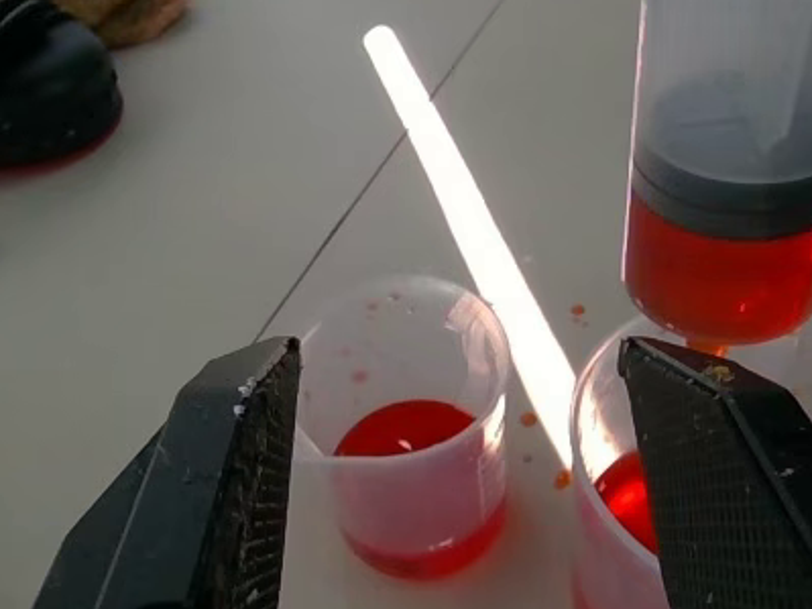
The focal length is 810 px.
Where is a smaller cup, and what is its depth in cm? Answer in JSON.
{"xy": [401, 353], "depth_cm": 29.8}
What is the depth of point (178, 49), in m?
0.604
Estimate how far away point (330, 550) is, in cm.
30.8
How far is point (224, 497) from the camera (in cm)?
6.6
